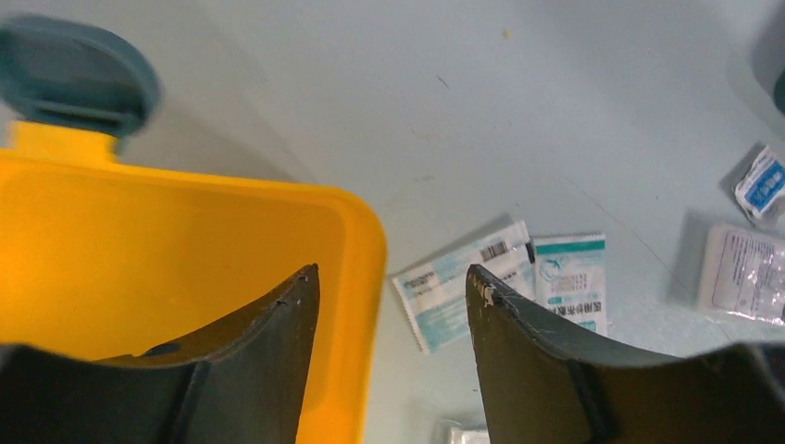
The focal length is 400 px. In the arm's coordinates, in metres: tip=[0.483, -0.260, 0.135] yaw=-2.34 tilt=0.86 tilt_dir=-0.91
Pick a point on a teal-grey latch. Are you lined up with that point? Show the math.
Teal-grey latch: at (77, 78)
Going straight down, the gripper lands at: (365, 248)
Offset right in the image ≈ -0.111 m
Offset up in the image ≈ 0.070 m
Image right, in the arm's axes = (cos(yaw), sin(yaw)) = (cos(-2.34), sin(-2.34)) = (-0.696, -0.718)
Image up, in the arm's axes = (-sin(yaw), cos(yaw)) = (0.718, -0.696)
Move = offset right · image right + offset up · image up = -0.111 · (-0.696, -0.718) + 0.070 · (0.718, -0.696) = (0.128, 0.031) m
New position = tip + move = (0.483, -0.260) + (0.128, 0.031) = (0.611, -0.229) m
Length of the move = √(0.128² + 0.031²) = 0.132 m
Lined up (within 0.02 m)? 0.132 ≥ 0.02, so no
